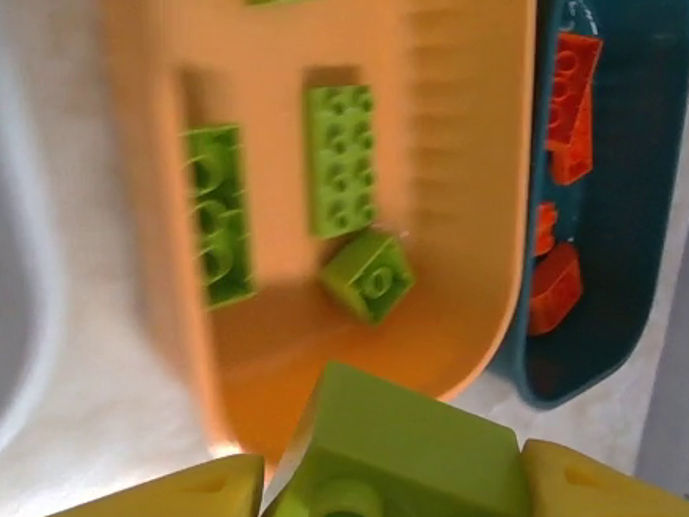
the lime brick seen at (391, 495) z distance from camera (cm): 8
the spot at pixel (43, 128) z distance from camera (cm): 20
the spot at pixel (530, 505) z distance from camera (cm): 8
